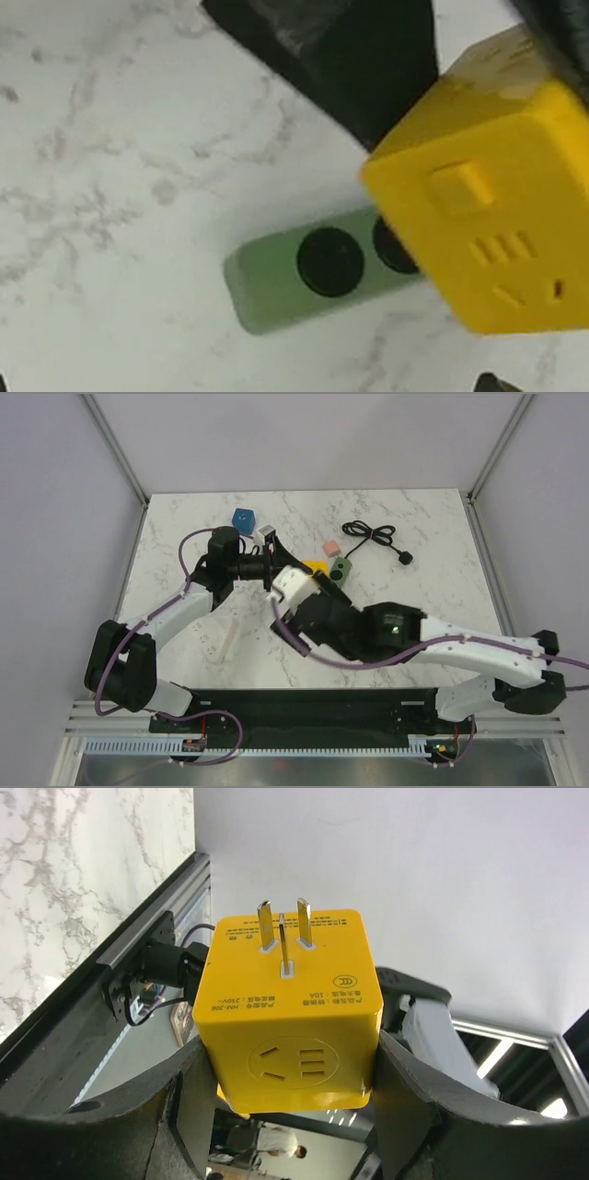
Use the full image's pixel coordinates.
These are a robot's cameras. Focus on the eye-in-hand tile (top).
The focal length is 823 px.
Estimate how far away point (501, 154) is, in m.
0.176
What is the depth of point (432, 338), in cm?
47.2
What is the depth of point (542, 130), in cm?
16.5
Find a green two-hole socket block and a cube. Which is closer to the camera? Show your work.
Green two-hole socket block: pixel (313, 269), depth: about 42.1 cm
Cube: pixel (558, 189), depth: about 17.2 cm
Depths: 17.2 < 42.1
Answer: cube
